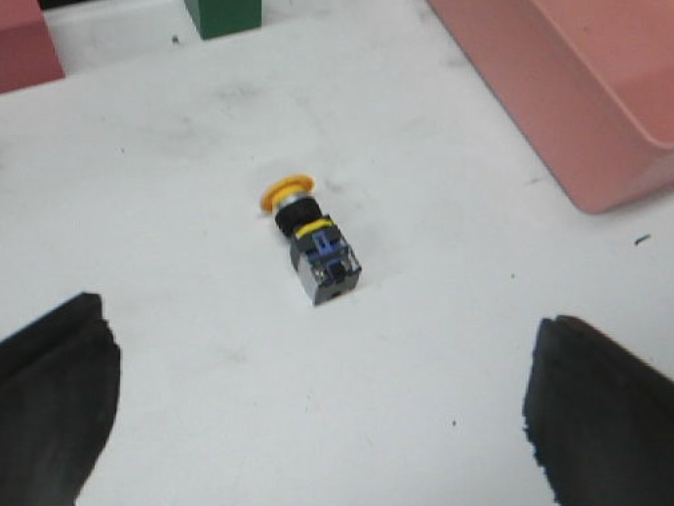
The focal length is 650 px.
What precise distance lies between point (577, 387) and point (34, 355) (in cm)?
7.4

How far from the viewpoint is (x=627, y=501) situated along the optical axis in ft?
0.274

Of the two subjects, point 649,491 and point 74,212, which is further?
point 74,212

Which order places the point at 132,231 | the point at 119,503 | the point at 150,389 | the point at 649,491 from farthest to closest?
1. the point at 132,231
2. the point at 150,389
3. the point at 119,503
4. the point at 649,491

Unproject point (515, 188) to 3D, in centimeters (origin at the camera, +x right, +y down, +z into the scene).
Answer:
(12.5, -4.5, 45.5)

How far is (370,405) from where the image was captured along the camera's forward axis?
378 millimetres

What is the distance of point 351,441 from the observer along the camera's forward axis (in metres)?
0.368

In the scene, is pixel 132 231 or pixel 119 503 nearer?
pixel 119 503

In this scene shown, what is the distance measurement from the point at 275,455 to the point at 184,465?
47 mm

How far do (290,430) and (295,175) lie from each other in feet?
0.490

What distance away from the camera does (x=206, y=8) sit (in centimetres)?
45.8

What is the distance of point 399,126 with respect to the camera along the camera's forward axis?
0.470m

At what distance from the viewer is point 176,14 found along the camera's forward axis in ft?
1.620

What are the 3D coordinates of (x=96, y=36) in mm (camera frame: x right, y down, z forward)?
(-177, -159, 475)

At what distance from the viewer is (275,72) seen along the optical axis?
0.480 meters

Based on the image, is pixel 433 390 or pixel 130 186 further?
pixel 130 186

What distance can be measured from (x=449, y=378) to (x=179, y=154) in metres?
0.227

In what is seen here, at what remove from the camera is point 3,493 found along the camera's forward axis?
0.080 metres

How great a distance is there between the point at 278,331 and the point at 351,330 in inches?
1.72

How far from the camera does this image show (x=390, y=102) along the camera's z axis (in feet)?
1.570

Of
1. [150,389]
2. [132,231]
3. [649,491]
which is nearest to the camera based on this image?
[649,491]

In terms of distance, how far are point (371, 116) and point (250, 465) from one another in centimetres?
25.0

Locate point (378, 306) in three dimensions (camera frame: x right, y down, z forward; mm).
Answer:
(25, 33, 406)
